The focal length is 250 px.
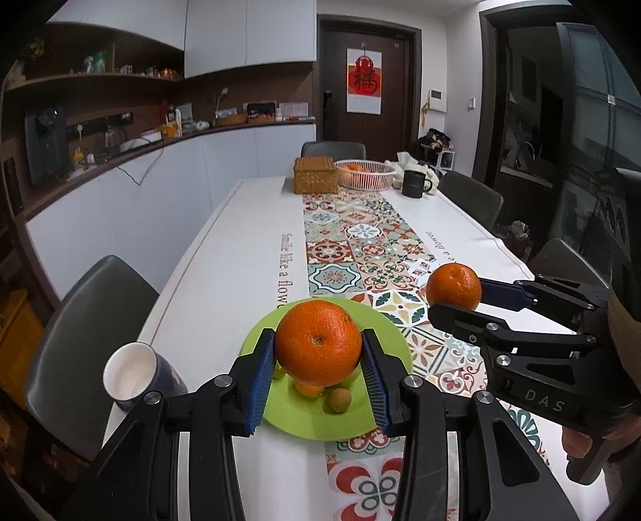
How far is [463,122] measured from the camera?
5.077 feet

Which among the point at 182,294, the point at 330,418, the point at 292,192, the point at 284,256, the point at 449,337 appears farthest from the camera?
the point at 292,192

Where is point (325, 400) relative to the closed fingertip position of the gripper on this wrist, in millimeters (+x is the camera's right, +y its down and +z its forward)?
(9, 115, 132)

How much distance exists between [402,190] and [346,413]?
0.86 metres

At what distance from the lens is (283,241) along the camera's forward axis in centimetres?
57.5

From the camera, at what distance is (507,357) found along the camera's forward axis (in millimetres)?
80

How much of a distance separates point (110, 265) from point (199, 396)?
0.47 metres

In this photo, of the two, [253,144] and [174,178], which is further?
[253,144]

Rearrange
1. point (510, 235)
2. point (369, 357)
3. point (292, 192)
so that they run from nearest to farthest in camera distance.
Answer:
point (369, 357), point (292, 192), point (510, 235)

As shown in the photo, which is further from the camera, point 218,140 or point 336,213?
point 218,140

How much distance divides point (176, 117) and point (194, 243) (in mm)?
1316

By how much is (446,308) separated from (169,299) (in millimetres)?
454

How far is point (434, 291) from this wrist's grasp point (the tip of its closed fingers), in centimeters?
8.2

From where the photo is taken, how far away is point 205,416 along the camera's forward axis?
0.06 m

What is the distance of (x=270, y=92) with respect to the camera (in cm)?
163.5

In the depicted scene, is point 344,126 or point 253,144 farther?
point 344,126

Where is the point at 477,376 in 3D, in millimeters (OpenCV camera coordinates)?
(228, 148, 275)

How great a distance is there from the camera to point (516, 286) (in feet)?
0.42

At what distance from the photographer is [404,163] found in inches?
37.25

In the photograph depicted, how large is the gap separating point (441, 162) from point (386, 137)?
24.51 inches

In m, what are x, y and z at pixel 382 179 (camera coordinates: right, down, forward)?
(0.249, -0.356, 0.873)

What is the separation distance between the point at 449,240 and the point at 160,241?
4.273 ft

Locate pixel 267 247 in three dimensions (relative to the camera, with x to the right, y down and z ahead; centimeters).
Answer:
(-11.5, -5.6, 55.3)

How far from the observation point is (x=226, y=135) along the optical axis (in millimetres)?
1582

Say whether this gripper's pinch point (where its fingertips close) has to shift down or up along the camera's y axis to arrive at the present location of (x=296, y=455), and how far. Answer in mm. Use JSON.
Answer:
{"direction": "down", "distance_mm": 161}

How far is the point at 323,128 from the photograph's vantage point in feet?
6.62

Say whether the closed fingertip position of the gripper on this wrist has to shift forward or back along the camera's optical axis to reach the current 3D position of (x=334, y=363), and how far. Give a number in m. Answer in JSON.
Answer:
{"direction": "back", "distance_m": 0.034}
